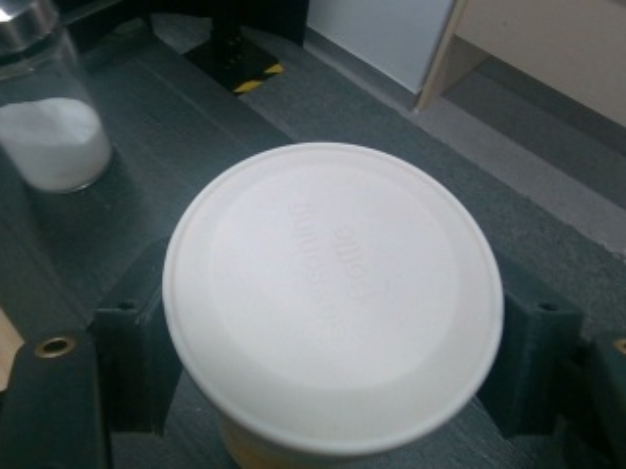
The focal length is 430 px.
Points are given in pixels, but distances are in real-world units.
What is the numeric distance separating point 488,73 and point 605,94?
0.794 m

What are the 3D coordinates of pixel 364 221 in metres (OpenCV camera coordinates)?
(0.010, -0.003, 0.088)

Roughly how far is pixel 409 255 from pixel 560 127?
221.6 centimetres

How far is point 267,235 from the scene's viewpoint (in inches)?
3.31

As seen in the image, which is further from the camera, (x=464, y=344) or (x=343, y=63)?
(x=343, y=63)

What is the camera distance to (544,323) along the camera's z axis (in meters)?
0.078

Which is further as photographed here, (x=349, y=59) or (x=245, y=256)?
(x=349, y=59)

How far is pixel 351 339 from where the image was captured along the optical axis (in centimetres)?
7.4

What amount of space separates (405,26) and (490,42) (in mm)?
403

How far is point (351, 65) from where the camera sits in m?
2.155

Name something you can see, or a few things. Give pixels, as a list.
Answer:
- white-powder jar (30,108)

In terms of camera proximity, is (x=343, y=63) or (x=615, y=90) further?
(x=343, y=63)

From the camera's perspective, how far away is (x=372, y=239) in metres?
0.086

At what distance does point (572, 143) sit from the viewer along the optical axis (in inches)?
75.48

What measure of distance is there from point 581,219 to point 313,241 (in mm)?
1954

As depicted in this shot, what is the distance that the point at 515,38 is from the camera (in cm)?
148.5

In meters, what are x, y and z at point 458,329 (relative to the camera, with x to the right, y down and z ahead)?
(0.025, 0.017, 0.077)

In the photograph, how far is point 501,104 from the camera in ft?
6.712
